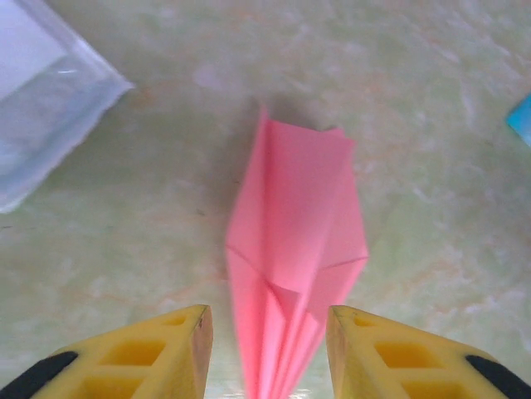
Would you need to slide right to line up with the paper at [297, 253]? yep
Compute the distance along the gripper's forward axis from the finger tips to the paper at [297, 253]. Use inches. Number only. 3.2
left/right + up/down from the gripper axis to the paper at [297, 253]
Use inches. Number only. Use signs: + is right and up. 0.6, -1.8
